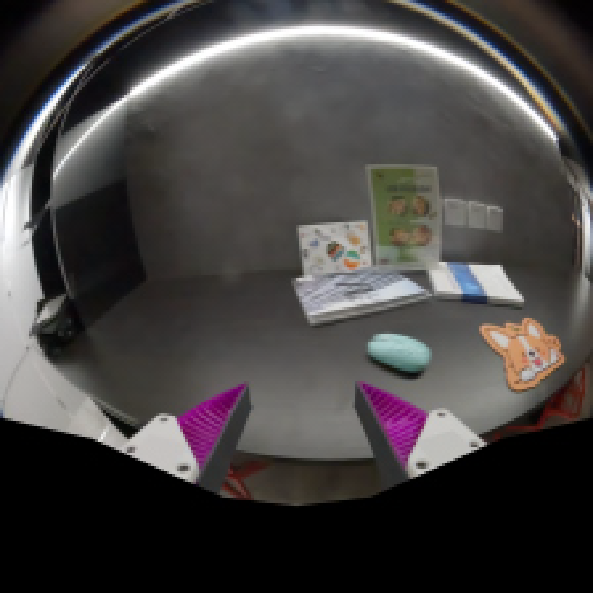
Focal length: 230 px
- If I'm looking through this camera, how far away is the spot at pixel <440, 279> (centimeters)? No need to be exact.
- 54 cm
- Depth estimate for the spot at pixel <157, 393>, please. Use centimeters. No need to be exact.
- 32 cm
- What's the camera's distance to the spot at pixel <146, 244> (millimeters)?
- 796 mm
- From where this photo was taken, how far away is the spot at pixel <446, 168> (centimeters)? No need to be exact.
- 54 cm
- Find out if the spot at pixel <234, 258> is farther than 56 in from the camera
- no
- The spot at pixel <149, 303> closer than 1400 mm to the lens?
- yes
